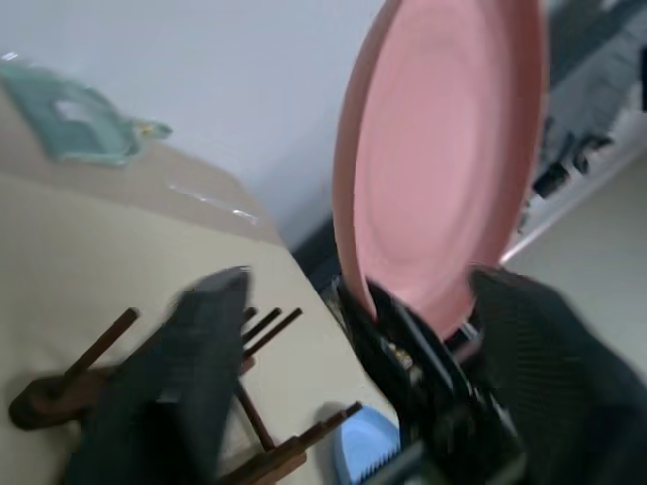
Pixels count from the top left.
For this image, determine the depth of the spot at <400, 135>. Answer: Somewhere near 20.9 centimetres.
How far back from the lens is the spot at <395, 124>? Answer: That's 20.3 centimetres.
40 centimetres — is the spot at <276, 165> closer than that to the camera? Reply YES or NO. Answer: NO
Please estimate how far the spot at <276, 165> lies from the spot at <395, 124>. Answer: Straight line: 72.1 centimetres.
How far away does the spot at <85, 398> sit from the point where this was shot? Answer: Close to 24.0 centimetres.
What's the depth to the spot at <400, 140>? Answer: 21.0 centimetres, roughly.
